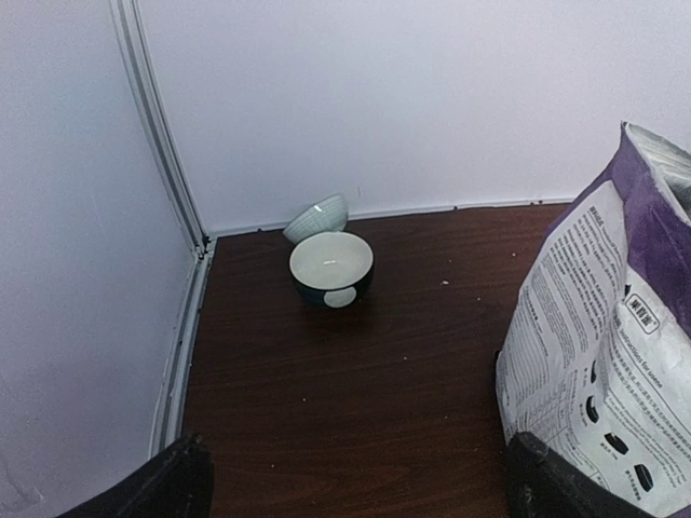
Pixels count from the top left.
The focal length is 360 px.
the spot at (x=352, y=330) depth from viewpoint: 465 millimeters
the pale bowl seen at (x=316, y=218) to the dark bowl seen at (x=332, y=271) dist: 89 millimeters
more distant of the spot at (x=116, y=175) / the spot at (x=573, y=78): the spot at (x=573, y=78)
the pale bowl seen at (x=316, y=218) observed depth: 510 millimeters
